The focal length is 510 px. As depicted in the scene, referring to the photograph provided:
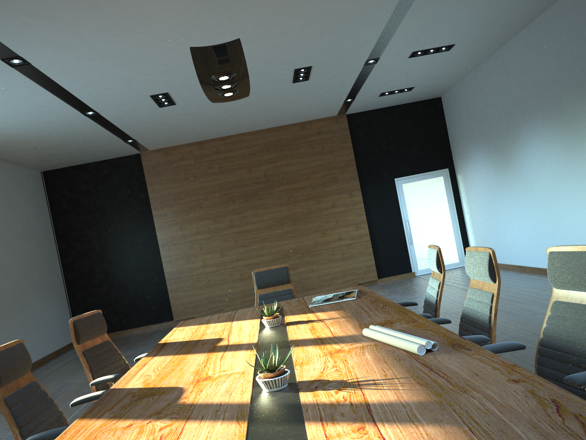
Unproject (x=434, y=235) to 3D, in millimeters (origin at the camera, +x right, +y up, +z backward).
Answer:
(3076, 180, -11056)

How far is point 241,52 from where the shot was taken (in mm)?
3116

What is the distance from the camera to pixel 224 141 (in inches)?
421

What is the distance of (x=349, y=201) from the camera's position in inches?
427

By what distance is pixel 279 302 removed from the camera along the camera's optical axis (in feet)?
16.0

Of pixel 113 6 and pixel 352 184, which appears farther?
pixel 352 184

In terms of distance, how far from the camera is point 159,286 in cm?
1077

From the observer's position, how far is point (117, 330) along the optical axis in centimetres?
1074

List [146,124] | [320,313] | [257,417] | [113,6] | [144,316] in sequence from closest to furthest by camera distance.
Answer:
[257,417] → [320,313] → [113,6] → [146,124] → [144,316]

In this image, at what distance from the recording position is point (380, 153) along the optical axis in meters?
11.0

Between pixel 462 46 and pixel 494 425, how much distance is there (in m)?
7.47

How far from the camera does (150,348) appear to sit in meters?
8.46

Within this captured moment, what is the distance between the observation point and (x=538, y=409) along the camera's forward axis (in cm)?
143

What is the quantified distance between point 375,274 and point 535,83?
4.93 m

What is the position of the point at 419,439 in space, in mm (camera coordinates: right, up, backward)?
(347, -539, -1395)

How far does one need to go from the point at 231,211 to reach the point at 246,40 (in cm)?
519

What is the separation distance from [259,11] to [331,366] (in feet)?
13.6

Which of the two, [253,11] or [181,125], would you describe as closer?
[253,11]

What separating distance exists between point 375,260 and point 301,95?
4062mm

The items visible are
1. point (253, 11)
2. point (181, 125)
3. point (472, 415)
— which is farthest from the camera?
point (181, 125)

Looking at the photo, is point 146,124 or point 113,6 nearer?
point 113,6

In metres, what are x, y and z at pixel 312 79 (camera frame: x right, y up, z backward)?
(0.30, 2.55, -7.87)

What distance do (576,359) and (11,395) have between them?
283cm
